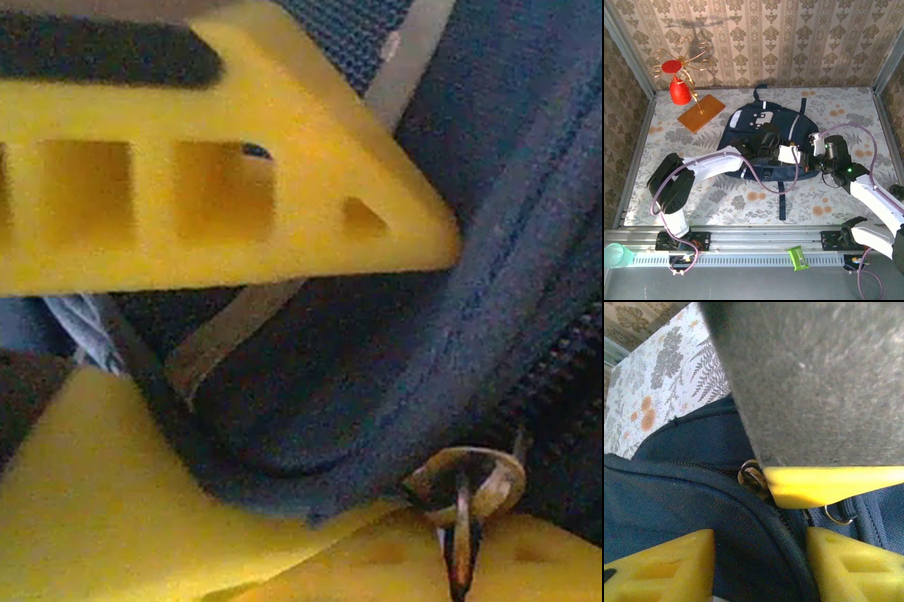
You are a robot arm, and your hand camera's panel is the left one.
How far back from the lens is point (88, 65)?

7.1 cm or so.

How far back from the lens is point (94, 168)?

8.0 cm or so.

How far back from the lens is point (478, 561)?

7.8 cm or so.

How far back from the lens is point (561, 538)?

8.0 cm or so.

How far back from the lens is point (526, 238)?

7.5 cm or so.

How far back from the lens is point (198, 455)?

10.5 cm or so.

